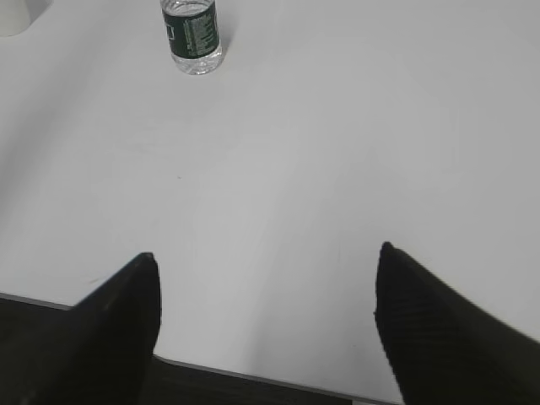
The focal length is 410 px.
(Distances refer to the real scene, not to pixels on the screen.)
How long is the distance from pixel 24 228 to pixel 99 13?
32.8 centimetres

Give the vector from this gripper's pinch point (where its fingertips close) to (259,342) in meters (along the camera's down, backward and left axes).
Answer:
(0.091, -0.188, 0.008)

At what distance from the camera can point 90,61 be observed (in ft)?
1.639

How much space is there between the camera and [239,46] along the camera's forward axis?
1.678 feet

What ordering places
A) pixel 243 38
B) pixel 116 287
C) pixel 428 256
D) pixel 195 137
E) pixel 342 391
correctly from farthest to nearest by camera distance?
pixel 243 38, pixel 195 137, pixel 428 256, pixel 342 391, pixel 116 287

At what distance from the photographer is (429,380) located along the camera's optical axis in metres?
0.088

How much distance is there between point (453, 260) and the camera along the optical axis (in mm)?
345

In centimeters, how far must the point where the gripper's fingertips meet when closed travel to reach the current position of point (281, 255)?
23.0

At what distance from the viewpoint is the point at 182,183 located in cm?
39.3

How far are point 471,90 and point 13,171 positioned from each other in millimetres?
483

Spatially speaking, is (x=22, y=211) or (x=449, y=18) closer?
(x=22, y=211)

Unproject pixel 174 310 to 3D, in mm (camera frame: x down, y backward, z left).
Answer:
(97, -324, 76)

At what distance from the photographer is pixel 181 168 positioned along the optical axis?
40.3cm

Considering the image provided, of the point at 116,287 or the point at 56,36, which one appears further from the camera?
the point at 56,36

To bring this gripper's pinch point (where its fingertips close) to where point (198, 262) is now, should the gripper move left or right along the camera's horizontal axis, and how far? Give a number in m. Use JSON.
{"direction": "left", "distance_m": 0.060}

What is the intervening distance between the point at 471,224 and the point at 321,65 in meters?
0.245

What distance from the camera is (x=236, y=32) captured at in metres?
0.529

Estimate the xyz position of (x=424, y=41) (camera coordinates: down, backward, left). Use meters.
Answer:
(-0.177, -0.509, -0.186)

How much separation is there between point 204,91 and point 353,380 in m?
0.327

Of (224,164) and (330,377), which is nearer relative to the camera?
(330,377)

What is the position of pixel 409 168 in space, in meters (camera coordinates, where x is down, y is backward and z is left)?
(-0.018, -0.399, -0.132)

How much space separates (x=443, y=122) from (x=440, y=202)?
0.101m

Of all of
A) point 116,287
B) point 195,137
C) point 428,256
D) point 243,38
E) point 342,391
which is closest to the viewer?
point 116,287

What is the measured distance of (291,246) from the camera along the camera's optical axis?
13.90 inches

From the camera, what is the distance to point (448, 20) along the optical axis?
20.91 inches

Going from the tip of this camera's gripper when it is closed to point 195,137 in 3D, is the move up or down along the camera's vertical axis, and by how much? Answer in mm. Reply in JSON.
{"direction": "up", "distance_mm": 76}

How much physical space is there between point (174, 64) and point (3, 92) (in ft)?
0.637
